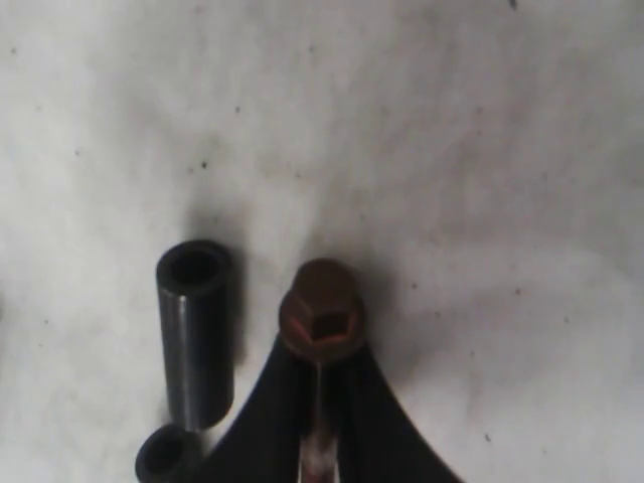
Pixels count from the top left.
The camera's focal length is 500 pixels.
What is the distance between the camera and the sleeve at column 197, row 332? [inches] 3.7 inches.
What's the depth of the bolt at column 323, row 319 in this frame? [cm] 8.5 centimeters.
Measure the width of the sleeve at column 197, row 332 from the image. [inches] 0.5 inches.
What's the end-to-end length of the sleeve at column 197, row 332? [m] 0.040 meters.
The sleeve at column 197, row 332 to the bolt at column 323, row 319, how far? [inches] 1.0 inches.
